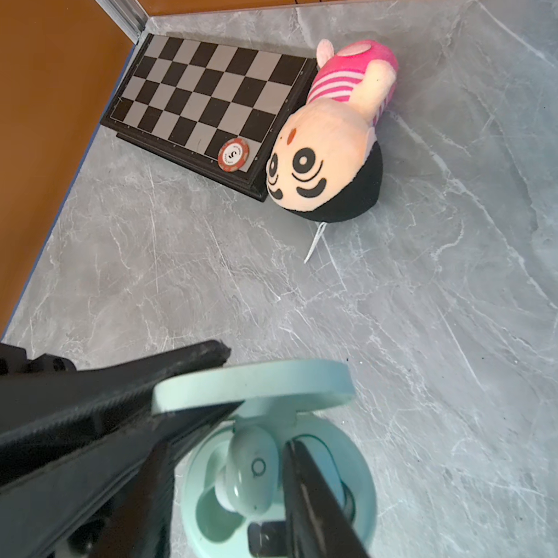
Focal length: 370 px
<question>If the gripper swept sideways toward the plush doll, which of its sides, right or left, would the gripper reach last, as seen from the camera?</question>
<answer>right</answer>
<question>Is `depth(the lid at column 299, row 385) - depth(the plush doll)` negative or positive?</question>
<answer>negative</answer>
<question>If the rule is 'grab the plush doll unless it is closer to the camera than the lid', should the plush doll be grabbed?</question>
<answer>yes</answer>
